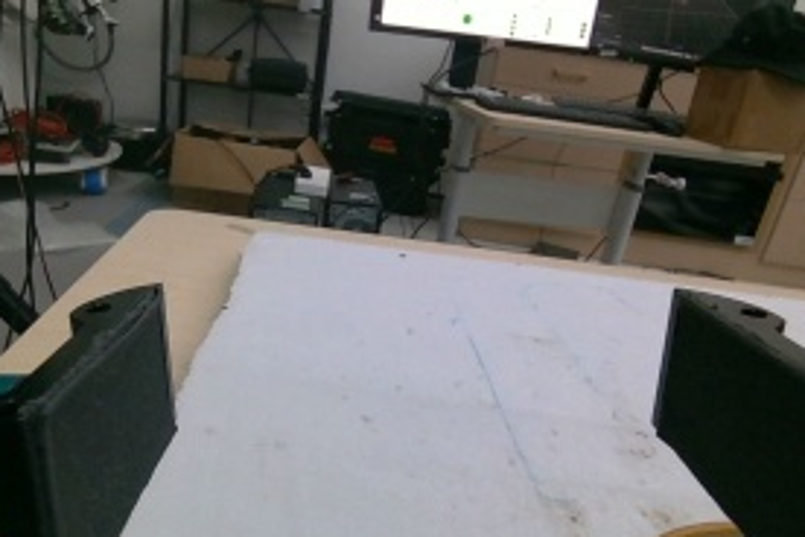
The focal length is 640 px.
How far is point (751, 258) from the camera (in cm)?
285.6
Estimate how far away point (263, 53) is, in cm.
330.3
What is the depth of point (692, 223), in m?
2.90
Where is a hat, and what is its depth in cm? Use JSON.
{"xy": [771, 39], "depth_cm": 149.7}
